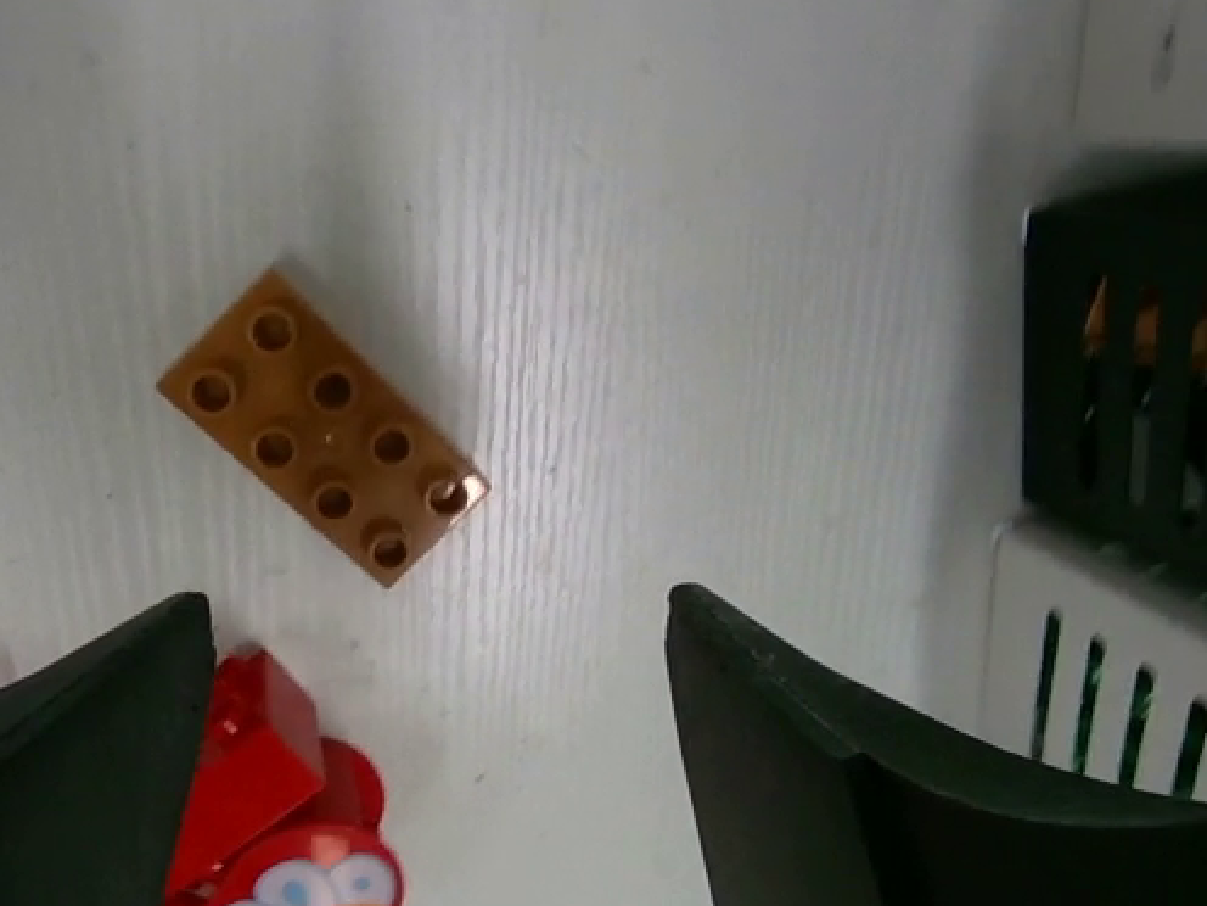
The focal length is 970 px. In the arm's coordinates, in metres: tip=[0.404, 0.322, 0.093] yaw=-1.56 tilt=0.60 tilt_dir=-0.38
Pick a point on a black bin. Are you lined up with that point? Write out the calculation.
Black bin: at (1135, 271)
Going straight down, the gripper lands at: (383, 503)
Gap right in the picture ≈ 0.152 m
Gap up in the picture ≈ 0.043 m
Picture right, in the arm's axes = (cos(yaw), sin(yaw)) = (cos(-1.56), sin(-1.56)) = (0.011, -1.000)
Picture up, in the arm's axes = (-sin(yaw), cos(yaw)) = (1.000, 0.011)
Move = gap right × picture right + gap up × picture up = 0.152 × (0.011, -1.000) + 0.043 × (1.000, 0.011) = (0.045, -0.152) m
Target = tip + move = (0.404, 0.322) + (0.045, -0.152) = (0.449, 0.170) m
Distance to move = √(0.045² + (-0.152)²) = 0.159 m
Lined up (within 0.02 m)? 0.159 ≥ 0.02, so no
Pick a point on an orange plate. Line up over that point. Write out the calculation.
Orange plate: at (285, 395)
Going straight down, the gripper lands at: (383, 503)
Gap right in the picture ≈ -0.018 m
Gap up in the picture ≈ 0.023 m
Picture right, in the arm's axes = (cos(yaw), sin(yaw)) = (cos(-1.56), sin(-1.56)) = (0.011, -1.000)
Picture up, in the arm's axes = (-sin(yaw), cos(yaw)) = (1.000, 0.011)
Move = gap right × picture right + gap up × picture up = -0.018 × (0.011, -1.000) + 0.023 × (1.000, 0.011) = (0.023, 0.018) m
Target = tip + move = (0.404, 0.322) + (0.023, 0.018) = (0.427, 0.340) m
Distance to move = √(0.023² + 0.018²) = 0.029 m
Lined up to begin with (within 0.02 m)? 0.029 ≥ 0.02, so no
